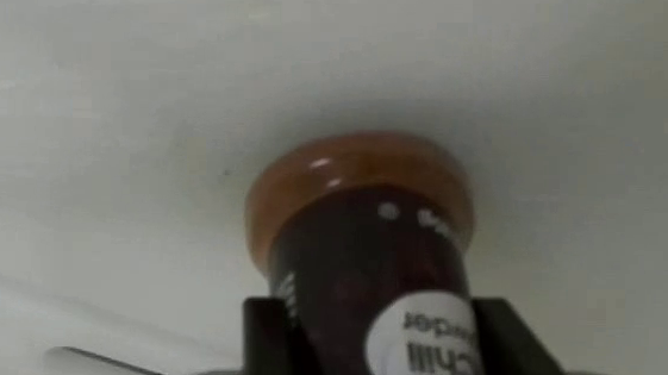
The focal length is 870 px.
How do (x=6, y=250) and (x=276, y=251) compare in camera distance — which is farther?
(x=6, y=250)

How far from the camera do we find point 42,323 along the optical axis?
23.3cm

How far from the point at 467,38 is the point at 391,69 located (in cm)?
1.5

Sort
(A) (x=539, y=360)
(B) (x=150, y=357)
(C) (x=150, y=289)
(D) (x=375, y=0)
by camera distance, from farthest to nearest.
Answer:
(B) (x=150, y=357) > (C) (x=150, y=289) > (D) (x=375, y=0) > (A) (x=539, y=360)

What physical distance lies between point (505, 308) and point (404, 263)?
2.0 centimetres

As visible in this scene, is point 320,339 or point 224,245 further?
point 224,245

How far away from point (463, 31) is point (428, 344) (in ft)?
0.197

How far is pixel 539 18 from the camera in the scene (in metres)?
0.170

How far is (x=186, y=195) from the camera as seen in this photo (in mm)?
200

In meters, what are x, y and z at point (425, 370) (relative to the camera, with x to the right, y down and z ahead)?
(0.015, 0.030, 0.145)

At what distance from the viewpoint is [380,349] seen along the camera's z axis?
0.147 metres

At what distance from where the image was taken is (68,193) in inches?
7.85

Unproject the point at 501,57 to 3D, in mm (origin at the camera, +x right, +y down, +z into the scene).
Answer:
(31, -24, 175)

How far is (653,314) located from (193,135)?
0.406ft

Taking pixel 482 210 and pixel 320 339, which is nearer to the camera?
pixel 320 339

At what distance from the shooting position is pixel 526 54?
0.175m

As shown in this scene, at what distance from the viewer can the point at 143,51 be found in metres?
0.173

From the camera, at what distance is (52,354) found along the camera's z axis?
0.802ft

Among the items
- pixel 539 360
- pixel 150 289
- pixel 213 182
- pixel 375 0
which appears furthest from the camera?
pixel 150 289

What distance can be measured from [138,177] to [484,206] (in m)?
0.078

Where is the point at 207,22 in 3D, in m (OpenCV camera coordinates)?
(-0.024, -0.032, 0.169)

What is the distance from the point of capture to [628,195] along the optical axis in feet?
0.657

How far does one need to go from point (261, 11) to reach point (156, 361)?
0.119m
